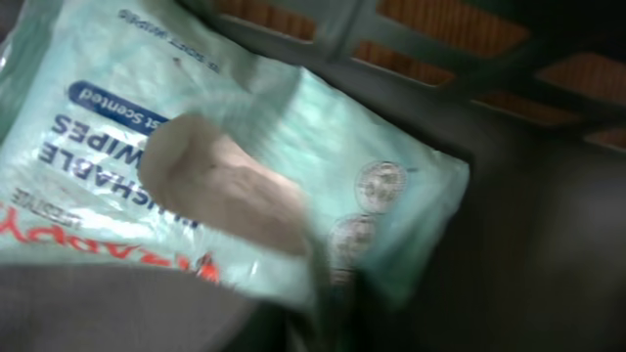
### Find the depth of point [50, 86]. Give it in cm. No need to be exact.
About 8 cm.

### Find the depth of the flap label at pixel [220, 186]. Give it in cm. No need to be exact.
About 9 cm.

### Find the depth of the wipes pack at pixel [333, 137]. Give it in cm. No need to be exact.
About 9 cm.

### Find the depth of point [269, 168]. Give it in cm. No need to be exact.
About 9 cm.

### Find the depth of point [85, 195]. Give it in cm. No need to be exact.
About 8 cm.

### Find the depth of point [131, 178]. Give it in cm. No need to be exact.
About 8 cm.

